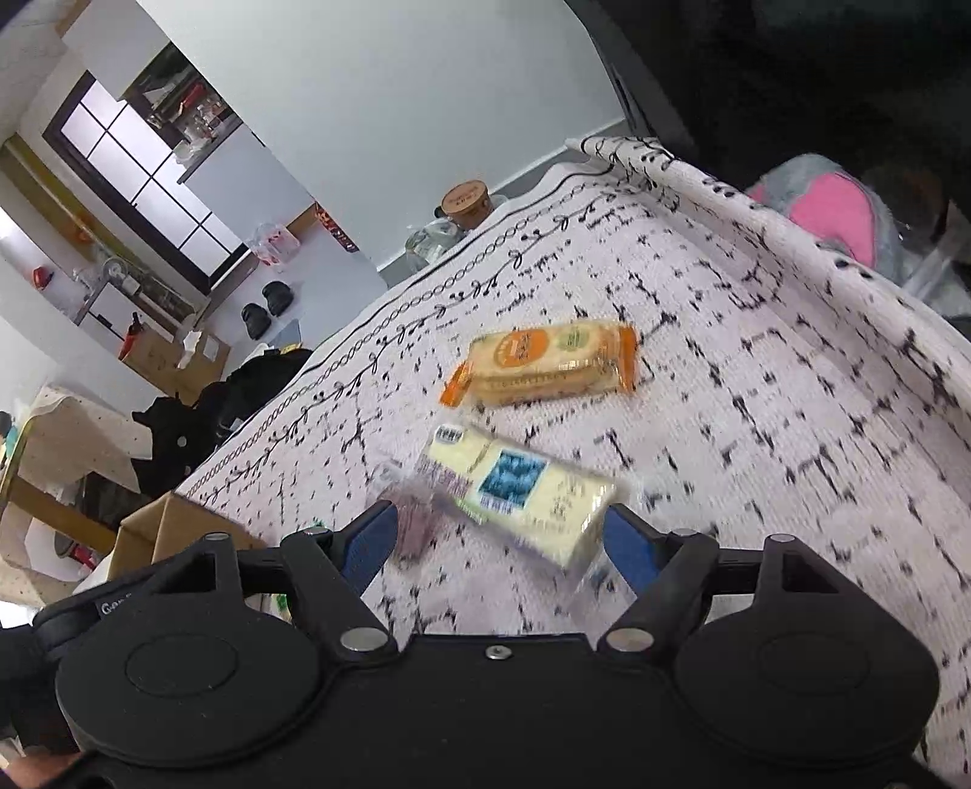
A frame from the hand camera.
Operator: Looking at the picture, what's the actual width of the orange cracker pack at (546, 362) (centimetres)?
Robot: 4.0 cm
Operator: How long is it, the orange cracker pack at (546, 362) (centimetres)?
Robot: 9.9 cm
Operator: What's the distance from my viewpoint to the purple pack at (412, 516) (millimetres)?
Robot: 223 mm
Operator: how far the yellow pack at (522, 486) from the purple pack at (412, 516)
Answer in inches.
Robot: 2.5 in
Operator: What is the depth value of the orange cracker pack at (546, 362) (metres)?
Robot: 0.218 m
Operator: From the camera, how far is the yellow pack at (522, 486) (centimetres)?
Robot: 19.5 cm
